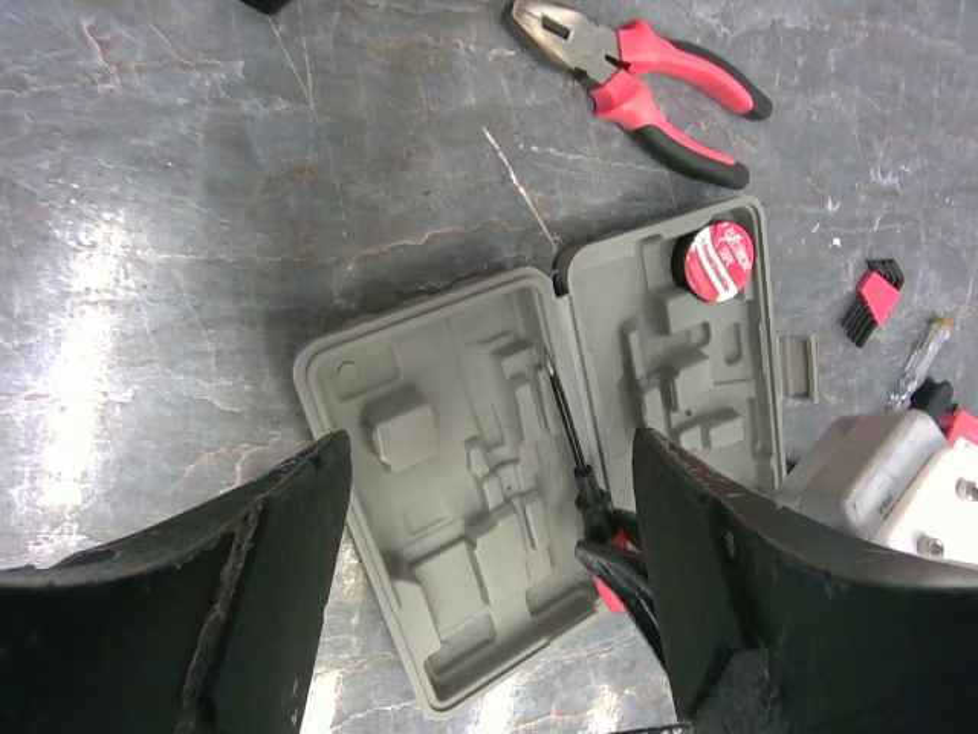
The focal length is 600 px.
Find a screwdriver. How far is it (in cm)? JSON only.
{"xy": [592, 503], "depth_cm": 28.9}
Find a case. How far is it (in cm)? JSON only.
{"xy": [463, 516], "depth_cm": 30.8}
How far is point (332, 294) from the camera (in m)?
0.258
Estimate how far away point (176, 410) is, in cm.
24.1
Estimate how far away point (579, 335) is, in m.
0.297
